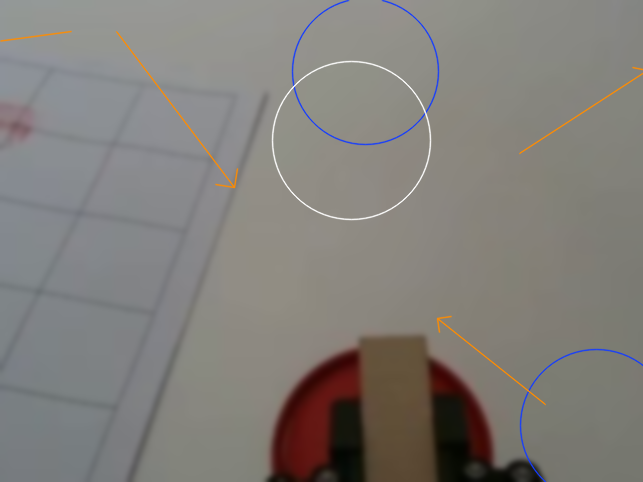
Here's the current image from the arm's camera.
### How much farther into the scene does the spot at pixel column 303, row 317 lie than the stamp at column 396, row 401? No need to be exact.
57 mm

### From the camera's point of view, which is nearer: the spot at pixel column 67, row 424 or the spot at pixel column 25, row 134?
The spot at pixel column 67, row 424

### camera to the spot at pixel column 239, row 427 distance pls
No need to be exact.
204 mm

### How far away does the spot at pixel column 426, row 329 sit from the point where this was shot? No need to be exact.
221 mm

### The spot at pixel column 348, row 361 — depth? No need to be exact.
208 mm

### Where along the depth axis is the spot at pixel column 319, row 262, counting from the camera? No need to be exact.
235 mm

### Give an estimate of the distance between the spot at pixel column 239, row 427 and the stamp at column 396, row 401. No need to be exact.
60 mm

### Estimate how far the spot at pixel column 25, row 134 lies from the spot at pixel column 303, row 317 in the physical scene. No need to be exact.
133 mm

